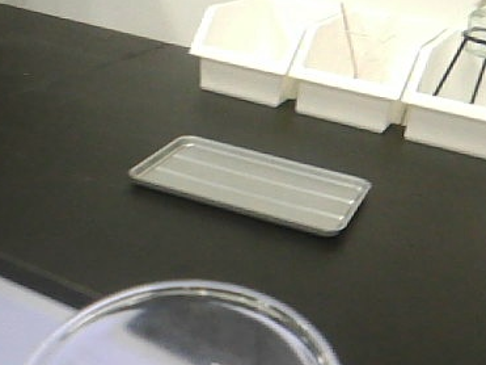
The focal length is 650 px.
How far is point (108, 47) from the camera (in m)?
1.183
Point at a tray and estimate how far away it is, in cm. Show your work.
Location: (283, 191)
Endpoints: (149, 157), (355, 210)
Span in the image = √((355 - 149)² + (210 - 157)²) = 213 px
True span ≈ 23.9 cm
Depth = focal length · true span / span in the image = 650 · 23.9 / 213 = 72.9 cm
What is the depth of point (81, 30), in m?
1.283
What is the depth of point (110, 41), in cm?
123.0
